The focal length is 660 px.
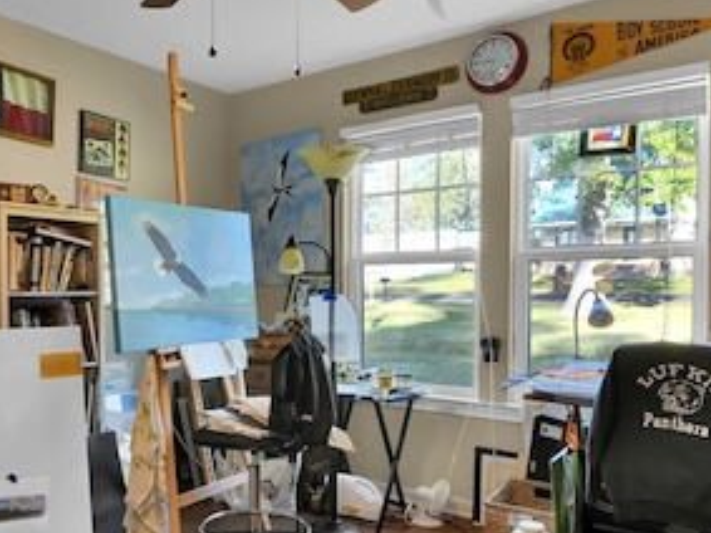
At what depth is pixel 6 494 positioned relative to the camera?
2.23 metres

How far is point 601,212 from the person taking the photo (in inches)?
135

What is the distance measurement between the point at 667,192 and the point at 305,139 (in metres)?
1.87

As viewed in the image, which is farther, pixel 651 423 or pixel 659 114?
pixel 659 114

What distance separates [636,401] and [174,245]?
67.3 inches

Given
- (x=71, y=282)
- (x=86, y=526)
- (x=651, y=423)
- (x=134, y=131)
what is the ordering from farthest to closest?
(x=134, y=131)
(x=71, y=282)
(x=86, y=526)
(x=651, y=423)

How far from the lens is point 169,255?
263 centimetres

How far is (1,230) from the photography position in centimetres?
264

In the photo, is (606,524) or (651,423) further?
(606,524)

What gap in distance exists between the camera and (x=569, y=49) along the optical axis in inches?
135

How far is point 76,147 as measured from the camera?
3.34 m

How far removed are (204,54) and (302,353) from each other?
1989mm

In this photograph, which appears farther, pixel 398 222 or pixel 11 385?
pixel 398 222

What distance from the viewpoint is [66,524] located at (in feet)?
7.95

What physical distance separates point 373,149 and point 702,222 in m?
1.61

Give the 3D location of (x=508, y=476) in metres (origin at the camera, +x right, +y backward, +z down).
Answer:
(0.67, -3.24, 0.99)

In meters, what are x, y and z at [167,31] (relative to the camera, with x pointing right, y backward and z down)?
(-0.97, -3.30, -1.18)

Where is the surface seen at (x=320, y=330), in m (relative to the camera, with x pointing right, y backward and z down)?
(-0.22, -3.69, 0.36)

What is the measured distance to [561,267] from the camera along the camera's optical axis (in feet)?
11.5

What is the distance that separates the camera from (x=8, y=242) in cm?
272

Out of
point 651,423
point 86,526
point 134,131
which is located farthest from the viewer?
point 134,131

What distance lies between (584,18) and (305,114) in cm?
152

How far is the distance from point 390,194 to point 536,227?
0.83 metres
